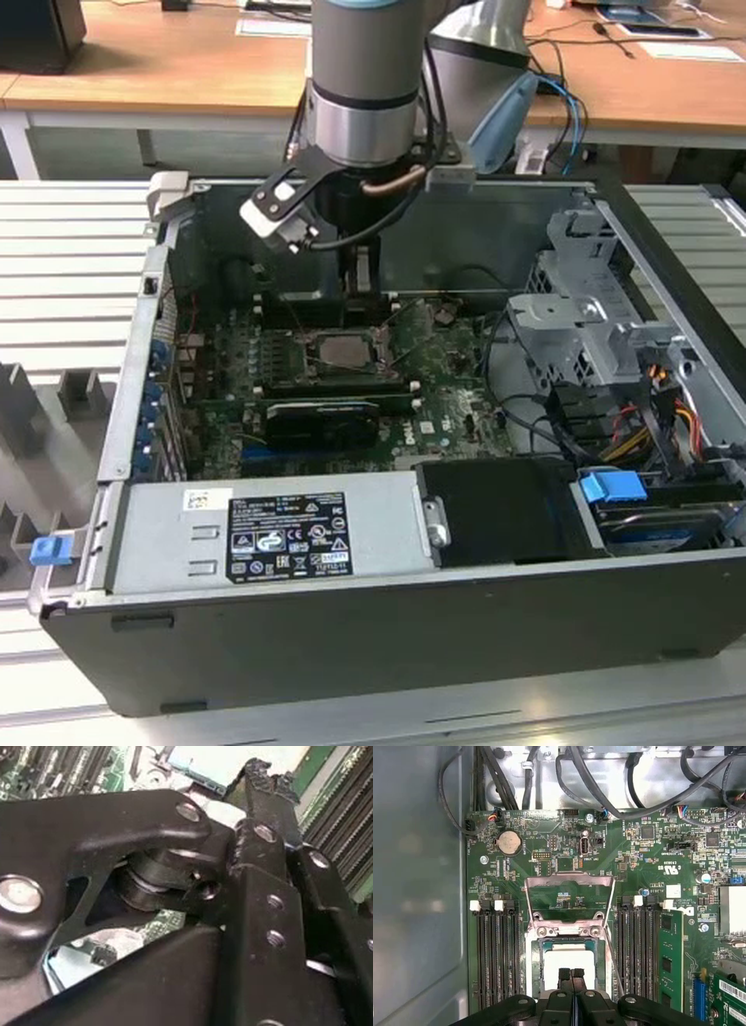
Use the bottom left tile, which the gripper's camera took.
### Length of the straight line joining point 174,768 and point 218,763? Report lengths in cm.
1.7 cm

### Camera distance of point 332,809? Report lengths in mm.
205 mm

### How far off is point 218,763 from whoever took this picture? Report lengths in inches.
7.4 in

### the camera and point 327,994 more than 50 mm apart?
yes

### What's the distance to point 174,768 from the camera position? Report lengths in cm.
19.3 cm

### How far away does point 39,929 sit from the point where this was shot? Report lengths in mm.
69 mm

